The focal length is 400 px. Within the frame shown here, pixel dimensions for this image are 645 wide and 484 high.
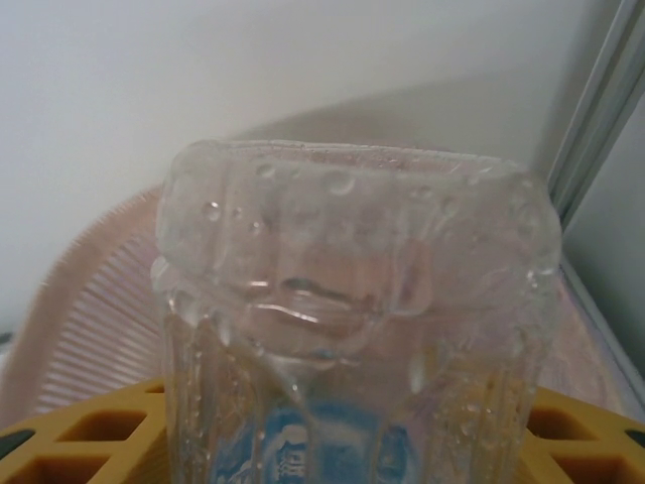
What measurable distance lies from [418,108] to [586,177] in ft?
0.68

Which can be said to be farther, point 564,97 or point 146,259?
point 564,97

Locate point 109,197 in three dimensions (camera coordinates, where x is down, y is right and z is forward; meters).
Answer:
(-0.046, -0.222, 0.410)

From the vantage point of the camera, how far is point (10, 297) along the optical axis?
0.53 meters

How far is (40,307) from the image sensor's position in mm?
199

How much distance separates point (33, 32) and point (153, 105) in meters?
0.09

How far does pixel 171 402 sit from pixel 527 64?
409 millimetres

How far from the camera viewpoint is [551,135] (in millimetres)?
442

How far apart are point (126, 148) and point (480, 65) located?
0.33 meters

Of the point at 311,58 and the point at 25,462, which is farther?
the point at 311,58

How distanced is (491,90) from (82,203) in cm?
42.9

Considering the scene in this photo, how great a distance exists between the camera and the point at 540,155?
46.9cm

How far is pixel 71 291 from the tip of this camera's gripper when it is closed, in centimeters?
18.3

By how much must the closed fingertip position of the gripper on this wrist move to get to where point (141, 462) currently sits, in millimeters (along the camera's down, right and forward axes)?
(0, -29, -33)

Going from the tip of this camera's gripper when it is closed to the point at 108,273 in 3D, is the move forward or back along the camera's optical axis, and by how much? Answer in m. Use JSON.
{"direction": "forward", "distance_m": 0.138}

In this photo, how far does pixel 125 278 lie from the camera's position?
0.793 ft

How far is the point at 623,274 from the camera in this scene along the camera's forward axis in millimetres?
506

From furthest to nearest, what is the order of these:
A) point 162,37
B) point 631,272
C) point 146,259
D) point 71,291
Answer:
point 631,272 > point 162,37 > point 146,259 > point 71,291

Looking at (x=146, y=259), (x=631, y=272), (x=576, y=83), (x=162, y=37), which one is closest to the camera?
(x=146, y=259)

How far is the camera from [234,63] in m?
0.32

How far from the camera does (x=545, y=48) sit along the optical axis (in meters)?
0.35

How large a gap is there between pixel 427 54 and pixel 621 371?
0.38m

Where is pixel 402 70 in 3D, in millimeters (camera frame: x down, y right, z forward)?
(-150, 69, 346)

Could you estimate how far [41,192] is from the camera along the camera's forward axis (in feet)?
1.28

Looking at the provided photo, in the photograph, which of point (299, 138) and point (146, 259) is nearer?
point (146, 259)

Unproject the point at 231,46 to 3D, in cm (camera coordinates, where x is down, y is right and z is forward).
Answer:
(-14.9, -7.1, 30.4)

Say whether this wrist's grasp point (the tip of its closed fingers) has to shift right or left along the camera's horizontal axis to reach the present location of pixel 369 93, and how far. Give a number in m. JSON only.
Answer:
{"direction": "right", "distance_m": 0.041}
